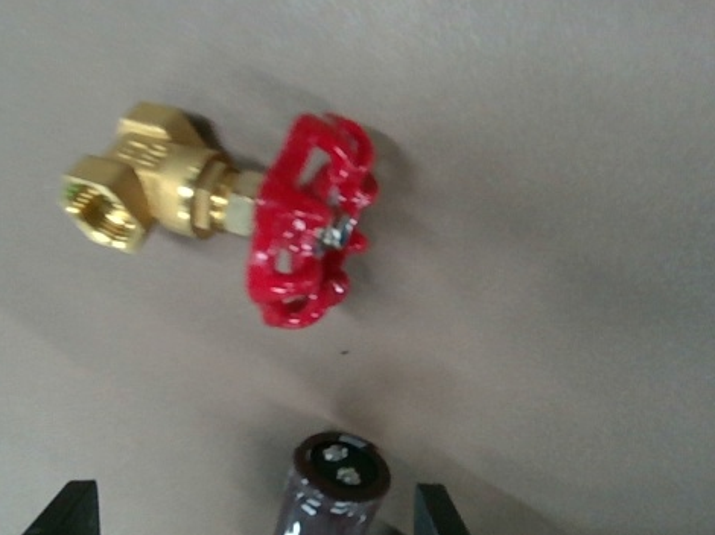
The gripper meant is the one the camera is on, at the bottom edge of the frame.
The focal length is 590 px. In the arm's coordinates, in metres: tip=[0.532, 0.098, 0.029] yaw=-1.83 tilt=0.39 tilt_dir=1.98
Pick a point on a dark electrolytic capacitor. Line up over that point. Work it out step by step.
Dark electrolytic capacitor: pixel (326, 534)
Spot straight below the gripper: (293, 451)
Offset right in the picture ≈ 0.019 m
Offset up in the picture ≈ -0.007 m
Picture right, in the arm's axes = (cos(yaw), sin(yaw)) = (cos(-1.83), sin(-1.83)) = (-0.256, -0.967)
Picture up, in the arm's axes = (-sin(yaw), cos(yaw)) = (0.967, -0.256)
Move = offset right × picture right + offset up × picture up = 0.019 × (-0.256, -0.967) + (-0.007) × (0.967, -0.256) = (-0.012, -0.017) m
New position = tip + move = (0.532, 0.098) + (-0.012, -0.017) = (0.520, 0.081) m
Distance to move = √((-0.012)² + (-0.017)²) = 0.021 m
Lined up to begin with (within 0.02 m)? 0.021 ≥ 0.02, so no
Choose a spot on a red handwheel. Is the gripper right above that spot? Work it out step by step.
Red handwheel: pixel (303, 222)
Spot straight below the gripper: (293, 451)
Offset right in the picture ≈ 0.018 m
Offset up in the picture ≈ 0.088 m
Picture right, in the arm's axes = (cos(yaw), sin(yaw)) = (cos(-1.83), sin(-1.83)) = (-0.256, -0.967)
Picture up, in the arm's axes = (-sin(yaw), cos(yaw)) = (0.967, -0.256)
Move = offset right × picture right + offset up × picture up = 0.018 × (-0.256, -0.967) + 0.088 × (0.967, -0.256) = (0.080, -0.040) m
New position = tip + move = (0.532, 0.098) + (0.080, -0.040) = (0.612, 0.058) m
Distance to move = √(0.080² + (-0.040)²) = 0.089 m
Lined up (within 0.02 m)? 0.089 ≥ 0.02, so no
